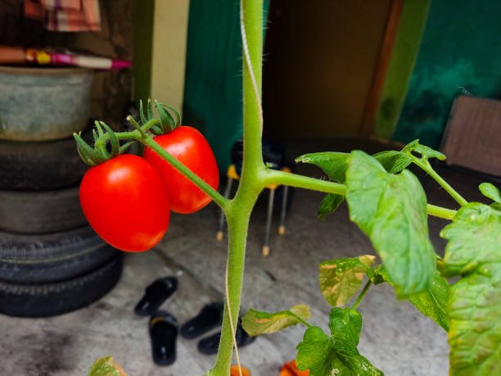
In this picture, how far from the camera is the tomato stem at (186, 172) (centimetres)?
35.8
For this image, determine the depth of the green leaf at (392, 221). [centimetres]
30.2
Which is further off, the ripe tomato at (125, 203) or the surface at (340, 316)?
surface at (340, 316)
